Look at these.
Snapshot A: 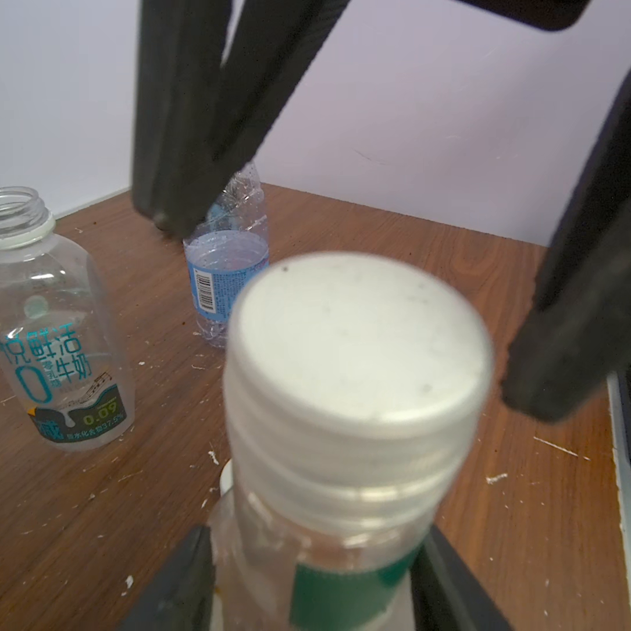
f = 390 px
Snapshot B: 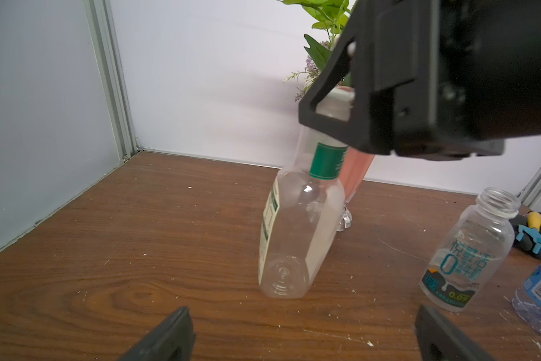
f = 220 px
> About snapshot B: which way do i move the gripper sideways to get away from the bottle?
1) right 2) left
2)
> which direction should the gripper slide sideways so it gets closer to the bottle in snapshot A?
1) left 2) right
1)
